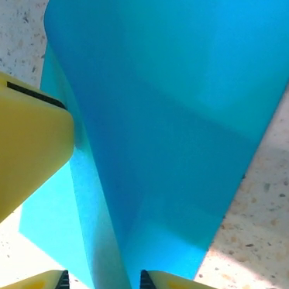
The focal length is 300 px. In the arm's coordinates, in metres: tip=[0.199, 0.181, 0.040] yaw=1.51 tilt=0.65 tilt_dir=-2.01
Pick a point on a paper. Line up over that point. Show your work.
Paper: at (177, 107)
Going straight down, the gripper lands at: (155, 241)
Gap right in the image ~ 0.007 m
Gap up in the image ~ 0.053 m
Image right, in the arm's axes = (cos(yaw), sin(yaw)) = (cos(1.51), sin(1.51)) = (0.061, 0.998)
Image up, in the arm's axes = (-sin(yaw), cos(yaw)) = (-0.998, 0.061)
Move = gap right * image right + gap up * image up = 0.007 * (0.061, 0.998) + 0.053 * (-0.998, 0.061) = (-0.052, 0.010) m
Target = tip + move = (0.199, 0.181) + (-0.052, 0.010) = (0.147, 0.191) m
Distance to move = sqrt((-0.052)**2 + 0.010**2) = 0.053 m
Lined up to begin with (within 0.02 m)? 0.053 >= 0.02, so no
